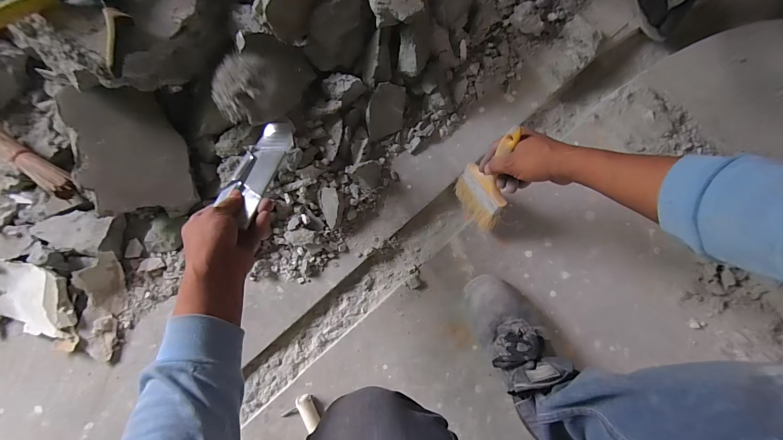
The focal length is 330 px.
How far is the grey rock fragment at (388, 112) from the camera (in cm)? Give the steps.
Endpoints: (387, 82), (379, 140)
Physical size: about 11.1 cm
Size in pixels = sqrt((387 - 379)^2 + (140 - 82)^2) = 59 px
Depth = focal length * physical size / size in pixels = 330 * 11.1 / 59 = 62.1 cm
